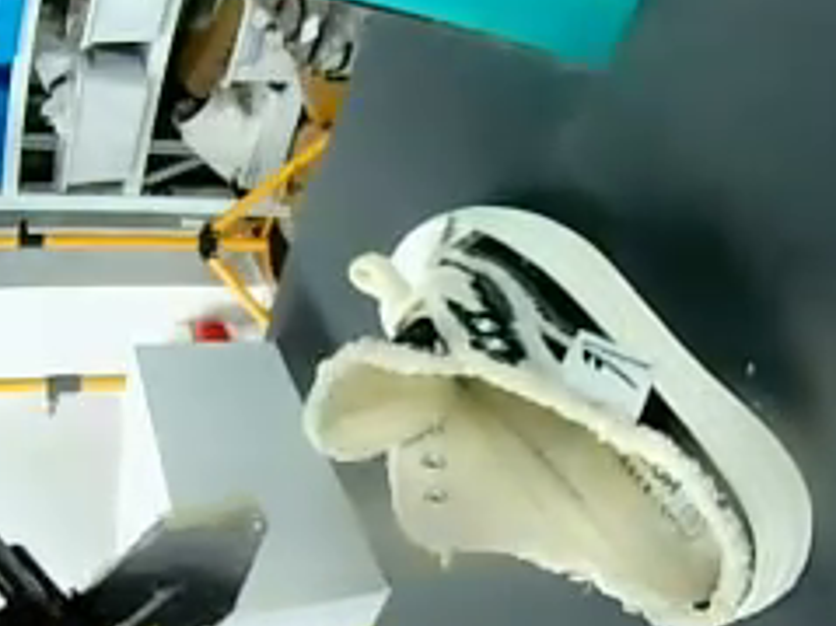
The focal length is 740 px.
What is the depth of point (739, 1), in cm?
25.6
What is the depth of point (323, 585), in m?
0.51
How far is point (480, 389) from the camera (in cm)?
30.8
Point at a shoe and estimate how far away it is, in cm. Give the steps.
Position in the image: (554, 459)
Opposite edges: (441, 560), (667, 326)
Span in pixels = sqrt((667 - 441)**2 + (560 - 326)**2) = 325 px
Real span ~ 12.7 cm
Distance = focal length * real span / span in pixels = 740 * 12.7 / 325 = 28.9 cm
